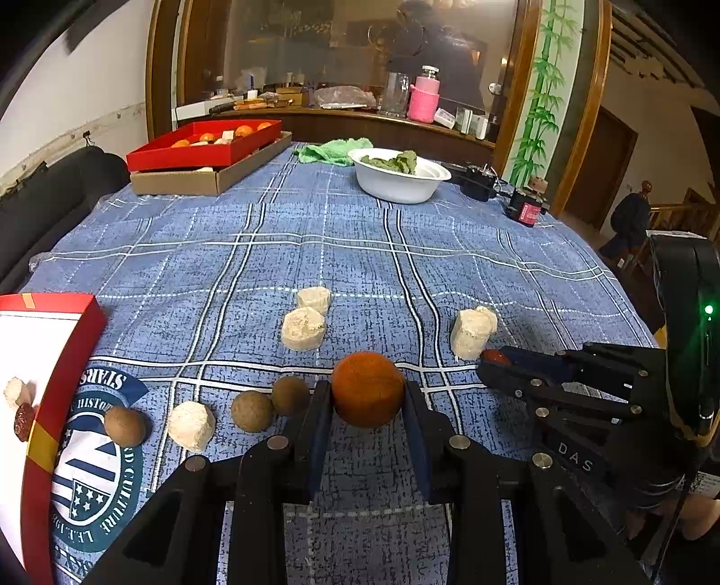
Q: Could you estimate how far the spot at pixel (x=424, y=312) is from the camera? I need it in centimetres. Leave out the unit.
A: 20.9
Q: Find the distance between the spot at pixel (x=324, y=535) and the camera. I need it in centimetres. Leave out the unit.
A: 9.8
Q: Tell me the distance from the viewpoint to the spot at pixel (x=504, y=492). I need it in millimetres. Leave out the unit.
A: 61
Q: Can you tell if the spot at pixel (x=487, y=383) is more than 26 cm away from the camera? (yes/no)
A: no
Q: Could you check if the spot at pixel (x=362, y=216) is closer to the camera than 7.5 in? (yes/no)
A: no
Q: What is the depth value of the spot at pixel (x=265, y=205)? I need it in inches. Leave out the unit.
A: 11.9
